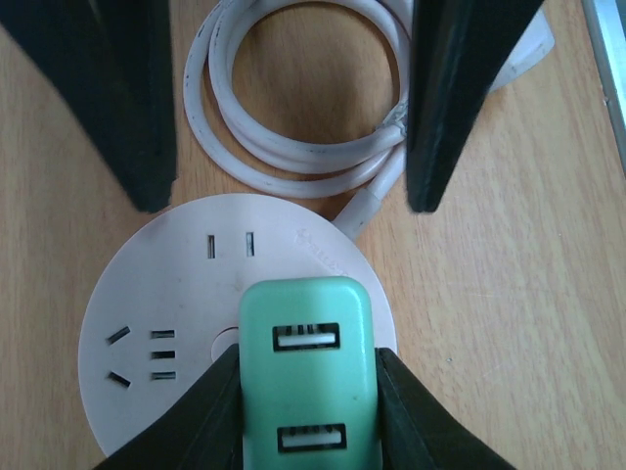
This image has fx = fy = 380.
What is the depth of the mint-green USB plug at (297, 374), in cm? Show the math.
Physical span ≈ 2.5 cm
Endpoints: (241, 377), (375, 372)
Span in pixels = √((375 - 241)² + (377 - 372)²) = 134 px
Distance = focal length × physical span / span in pixels = 380 × 2.5 / 134 = 7.1 cm
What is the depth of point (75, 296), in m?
0.154
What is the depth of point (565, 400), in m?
0.137
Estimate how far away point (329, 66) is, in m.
0.163
